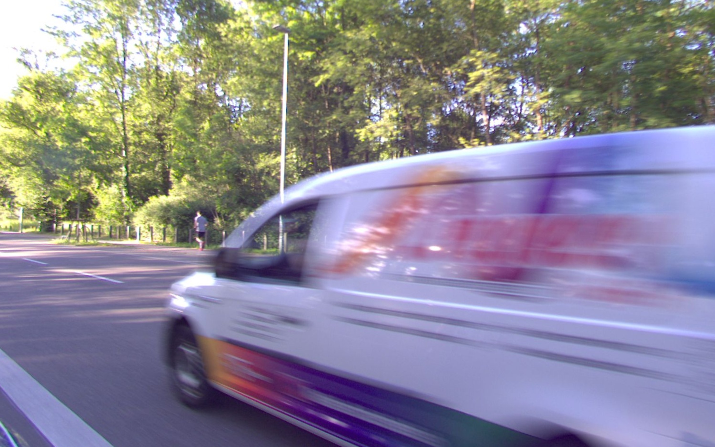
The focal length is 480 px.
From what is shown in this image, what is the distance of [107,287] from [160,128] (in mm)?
26524

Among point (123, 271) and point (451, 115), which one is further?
point (451, 115)

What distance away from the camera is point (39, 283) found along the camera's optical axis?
1138 cm

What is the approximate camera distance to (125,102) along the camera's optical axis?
3189cm

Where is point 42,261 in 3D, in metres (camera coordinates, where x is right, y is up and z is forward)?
(-10.52, -1.20, 16.77)

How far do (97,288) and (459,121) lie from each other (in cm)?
2371

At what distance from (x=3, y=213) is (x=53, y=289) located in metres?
66.6

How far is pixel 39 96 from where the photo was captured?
41572mm

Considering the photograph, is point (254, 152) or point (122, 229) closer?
point (254, 152)

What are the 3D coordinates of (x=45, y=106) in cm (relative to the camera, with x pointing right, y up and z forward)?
(-2601, 957, 4130)

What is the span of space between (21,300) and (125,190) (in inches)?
1109

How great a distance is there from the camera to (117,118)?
114ft

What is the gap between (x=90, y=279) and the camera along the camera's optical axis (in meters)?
11.8

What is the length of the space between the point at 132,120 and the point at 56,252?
2190cm

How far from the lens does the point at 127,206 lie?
34236 millimetres

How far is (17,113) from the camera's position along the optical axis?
40272 mm

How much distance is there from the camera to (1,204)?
2363 inches

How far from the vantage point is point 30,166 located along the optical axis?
3948cm

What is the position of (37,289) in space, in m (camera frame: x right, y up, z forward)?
(-6.51, -1.31, 10.25)

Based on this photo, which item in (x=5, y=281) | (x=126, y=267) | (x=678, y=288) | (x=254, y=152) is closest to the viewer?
(x=678, y=288)

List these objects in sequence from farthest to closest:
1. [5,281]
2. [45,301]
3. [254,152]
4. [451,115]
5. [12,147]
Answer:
[12,147]
[451,115]
[254,152]
[5,281]
[45,301]

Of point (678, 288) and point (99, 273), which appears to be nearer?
point (678, 288)

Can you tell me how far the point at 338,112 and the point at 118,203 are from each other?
19.6m
